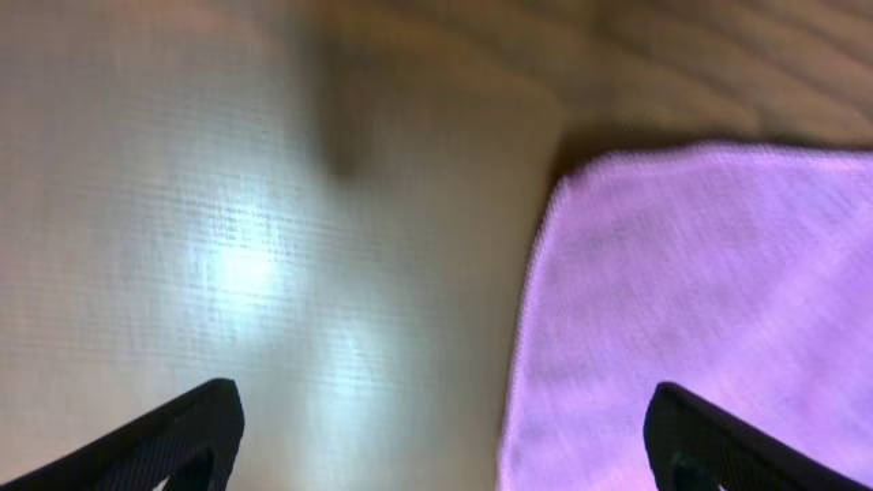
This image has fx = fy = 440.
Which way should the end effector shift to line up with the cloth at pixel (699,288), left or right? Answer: Right.
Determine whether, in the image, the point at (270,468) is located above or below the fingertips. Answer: Below.
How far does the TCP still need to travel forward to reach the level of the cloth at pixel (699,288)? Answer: About 9.0 centimeters.
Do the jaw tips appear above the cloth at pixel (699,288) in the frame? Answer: No.
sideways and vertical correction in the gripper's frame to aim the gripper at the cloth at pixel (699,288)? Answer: 11.1 centimeters right, 2.7 centimeters down.
